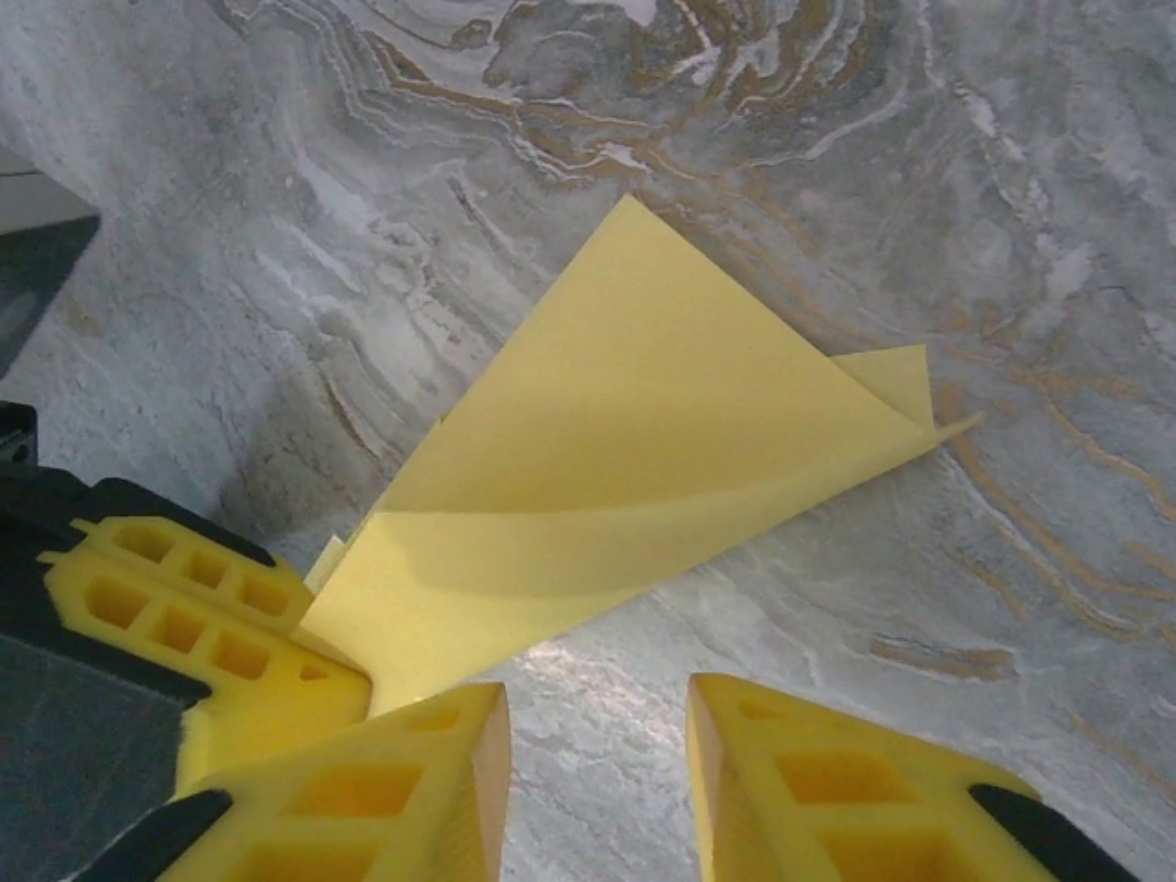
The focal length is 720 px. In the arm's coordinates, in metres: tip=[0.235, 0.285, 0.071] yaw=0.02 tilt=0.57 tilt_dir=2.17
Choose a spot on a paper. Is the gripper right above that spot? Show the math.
Paper: at (642, 425)
Where the gripper would land: (688, 622)
Offset right in the image ≈ -0.008 m
Offset up in the image ≈ 0.040 m
Image right, in the arm's axes = (cos(yaw), sin(yaw)) = (cos(0.02), sin(0.02)) = (1.000, 0.020)
Image up, in the arm's axes = (-sin(yaw), cos(yaw)) = (-0.020, 1.000)
Move = offset right × image right + offset up × image up = -0.008 × (1.000, 0.020) + 0.040 × (-0.020, 1.000) = (-0.009, 0.040) m
New position = tip + move = (0.235, 0.285) + (-0.009, 0.040) = (0.226, 0.325) m
Distance to move = √((-0.009)² + 0.040²) = 0.041 m
Lined up (within 0.02 m)? 0.041 ≥ 0.02, so no
